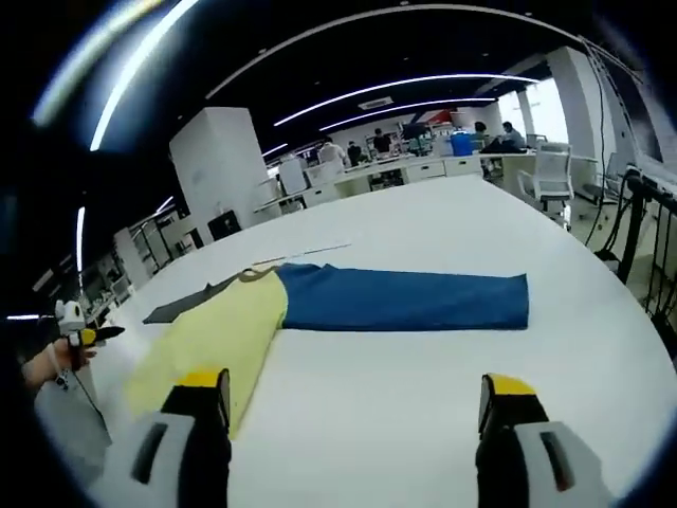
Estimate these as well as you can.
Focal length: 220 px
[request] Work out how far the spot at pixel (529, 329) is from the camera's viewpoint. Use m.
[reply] approx. 0.162 m
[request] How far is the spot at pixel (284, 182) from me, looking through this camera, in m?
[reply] approx. 2.353 m
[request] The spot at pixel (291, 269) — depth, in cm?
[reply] approx. 42.6 cm
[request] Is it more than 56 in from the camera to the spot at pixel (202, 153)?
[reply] yes
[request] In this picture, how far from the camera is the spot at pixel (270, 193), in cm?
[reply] approx. 245.9 cm
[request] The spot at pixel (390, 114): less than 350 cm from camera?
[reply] no
